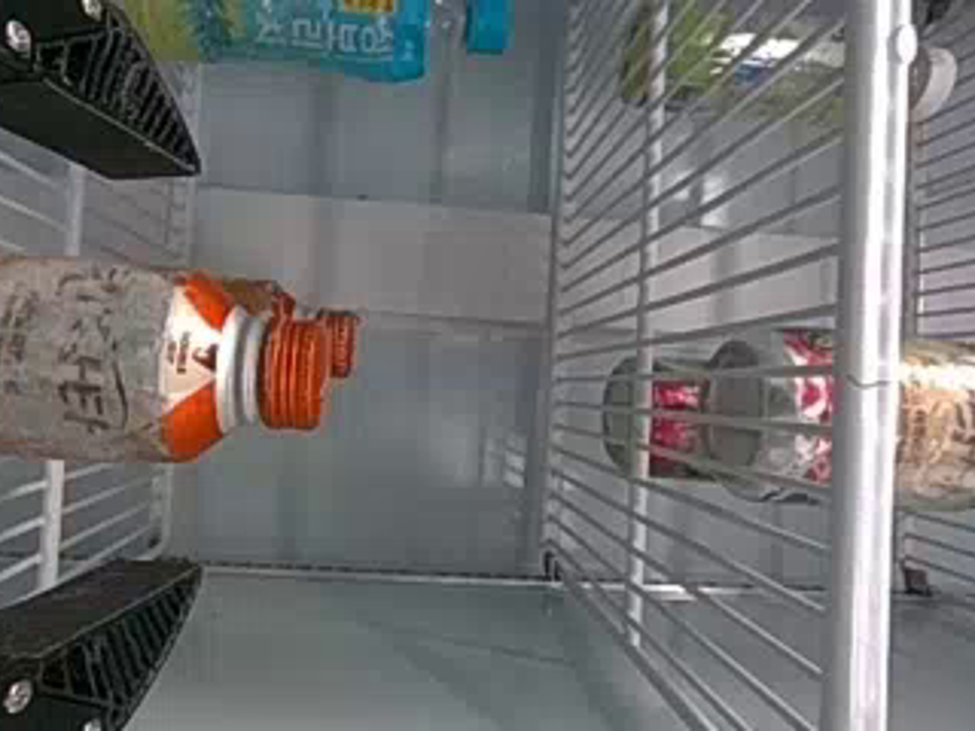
In the real world, how long is the orange cap at pixel x=294, y=360?
A) 11.4 cm
B) 20.4 cm
C) 6.4 cm
D) 3.6 cm
D
Does the width of the orange cap at pixel x=294, y=360 exceed 4.5 cm?
A) No
B) Yes
A
